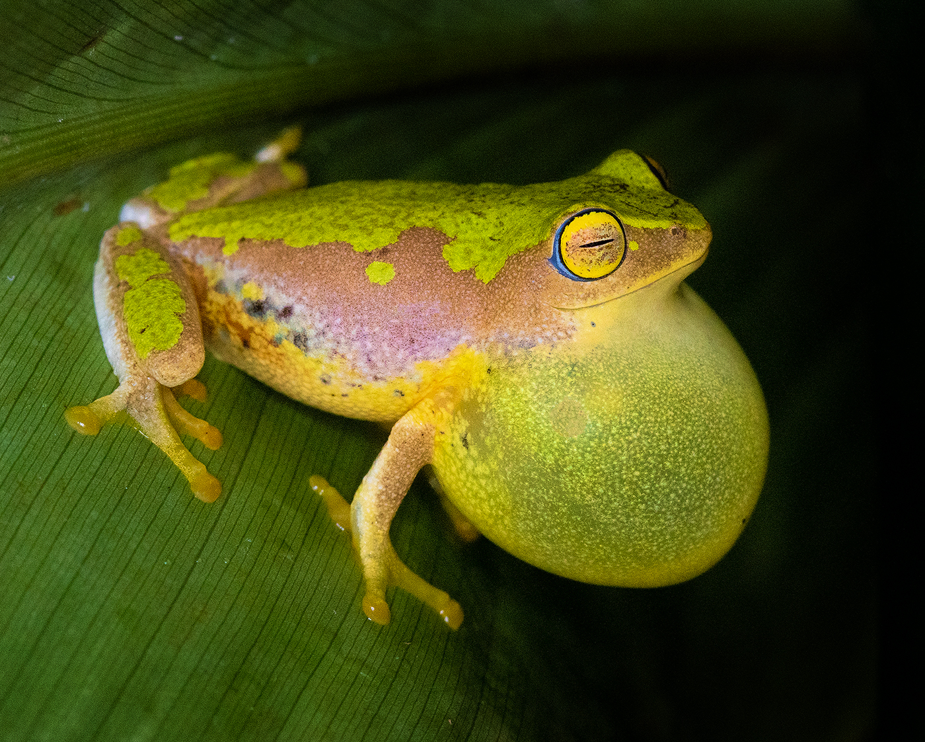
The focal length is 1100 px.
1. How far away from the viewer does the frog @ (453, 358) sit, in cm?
4.9
